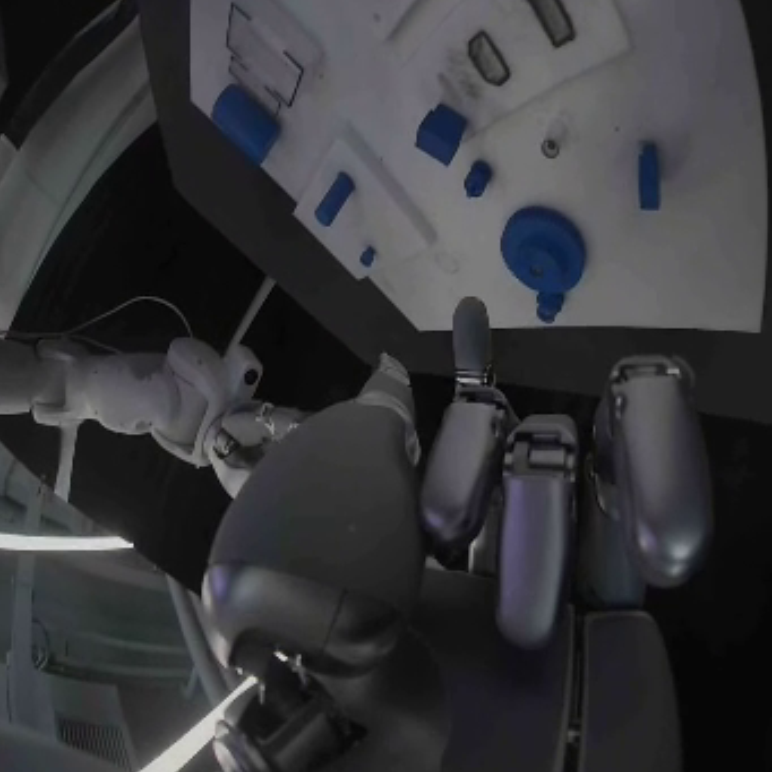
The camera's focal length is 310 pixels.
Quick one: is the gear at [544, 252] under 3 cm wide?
No
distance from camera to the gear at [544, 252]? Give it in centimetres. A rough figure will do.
About 19 cm
